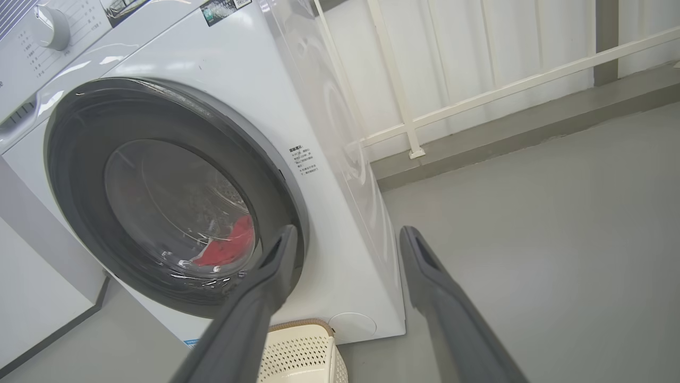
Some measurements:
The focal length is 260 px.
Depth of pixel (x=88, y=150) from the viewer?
Around 38.6 centimetres
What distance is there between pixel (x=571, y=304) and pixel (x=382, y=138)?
Around 90.7 centimetres
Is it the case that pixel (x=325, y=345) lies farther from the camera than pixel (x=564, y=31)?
Nope
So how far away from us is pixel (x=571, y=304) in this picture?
Around 49.3 centimetres
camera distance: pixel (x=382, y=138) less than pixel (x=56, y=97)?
Nope
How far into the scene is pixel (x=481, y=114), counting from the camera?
Around 119.1 centimetres
